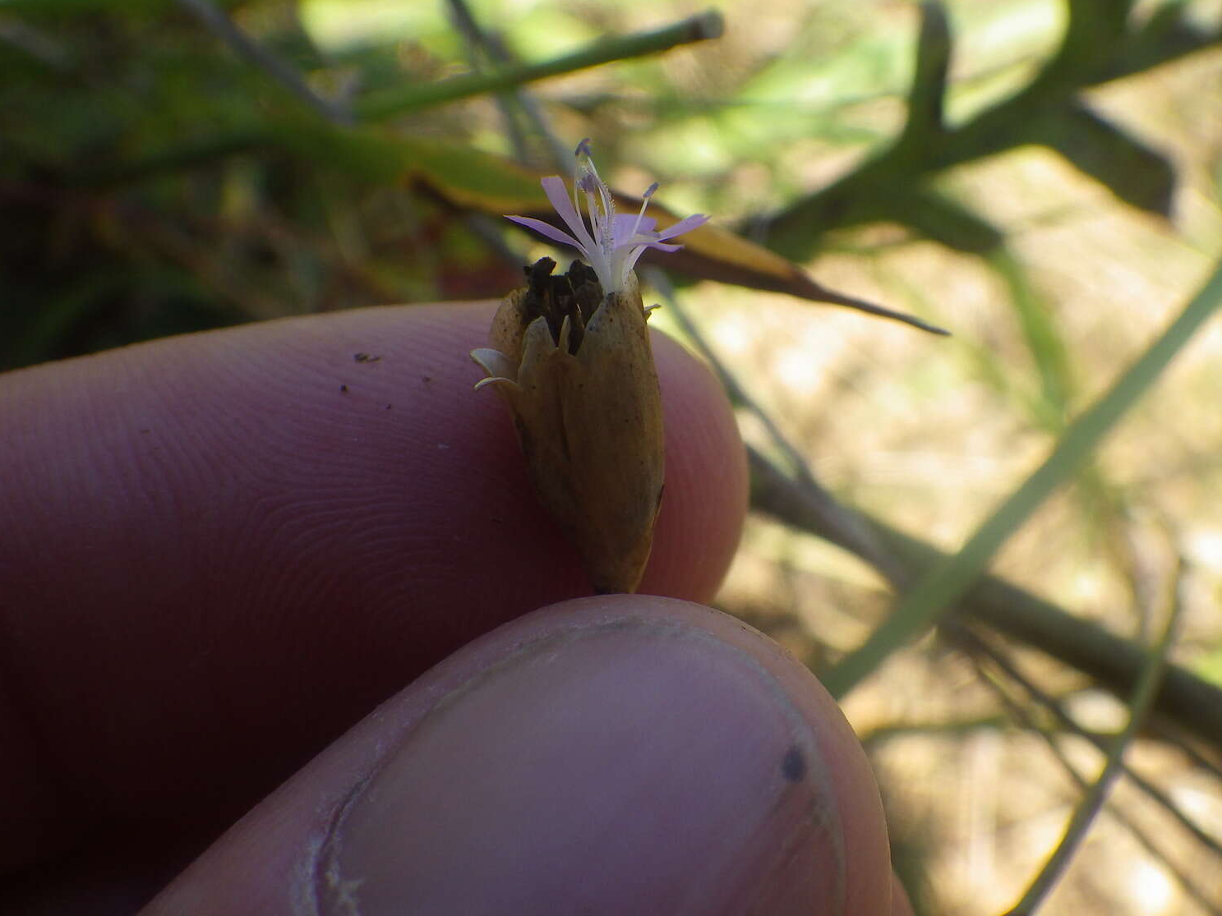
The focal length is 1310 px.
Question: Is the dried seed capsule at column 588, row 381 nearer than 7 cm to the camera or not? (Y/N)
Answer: Y

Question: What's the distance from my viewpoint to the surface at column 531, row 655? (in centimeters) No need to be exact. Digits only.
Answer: 5

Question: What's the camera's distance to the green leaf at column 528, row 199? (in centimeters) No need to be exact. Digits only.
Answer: 6

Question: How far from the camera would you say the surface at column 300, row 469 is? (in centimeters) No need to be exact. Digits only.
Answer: 6

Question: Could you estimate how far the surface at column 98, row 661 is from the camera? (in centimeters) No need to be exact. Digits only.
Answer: 6

